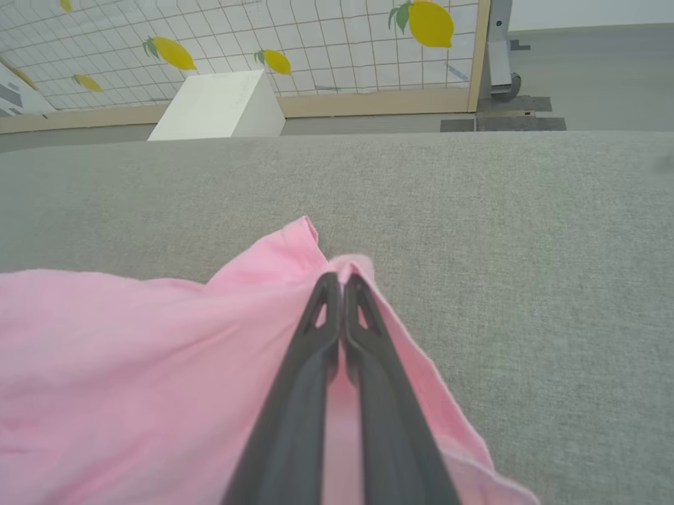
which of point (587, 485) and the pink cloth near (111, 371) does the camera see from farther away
the pink cloth near (111, 371)
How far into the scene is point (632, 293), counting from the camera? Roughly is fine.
193 millimetres
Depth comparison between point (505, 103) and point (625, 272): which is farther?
point (505, 103)
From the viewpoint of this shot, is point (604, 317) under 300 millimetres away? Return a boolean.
true
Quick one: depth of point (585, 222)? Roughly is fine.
222 millimetres
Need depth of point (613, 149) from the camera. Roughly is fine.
254 millimetres
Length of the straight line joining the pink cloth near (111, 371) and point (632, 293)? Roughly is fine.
291 millimetres
